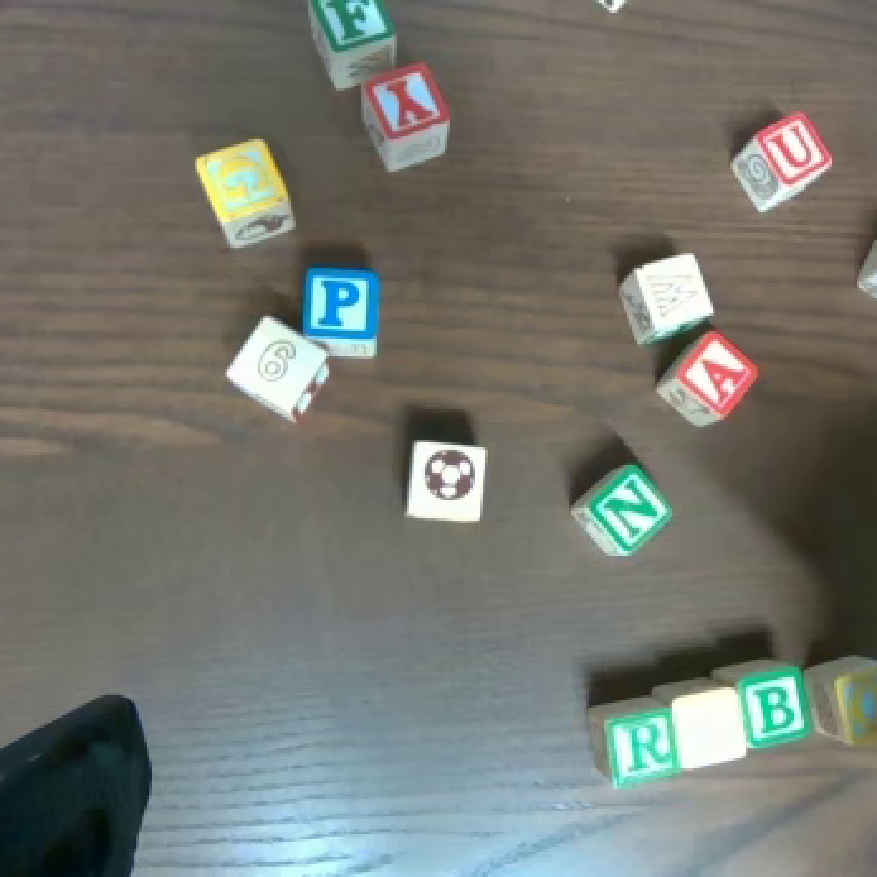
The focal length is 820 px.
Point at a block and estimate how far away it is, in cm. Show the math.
Location: (241, 180)
Endpoints: (231, 147), (261, 238)
Apparent span = √((261 - 231)² + (238 - 147)²) = 96 px
Actual span ≈ 3.8 cm
Depth = focal length · actual span / apparent span = 820 · 3.8 / 96 = 32.5 cm
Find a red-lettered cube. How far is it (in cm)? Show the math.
Location: (708, 382)
Endpoints: (680, 413), (737, 349)
Apparent span = √((737 - 680)² + (413 - 349)²) = 86 px
Actual span ≈ 3.9 cm
Depth = focal length · actual span / apparent span = 820 · 3.9 / 86 = 37.2 cm
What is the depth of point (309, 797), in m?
0.343
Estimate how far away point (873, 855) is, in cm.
38.6
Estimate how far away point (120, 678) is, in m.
0.335
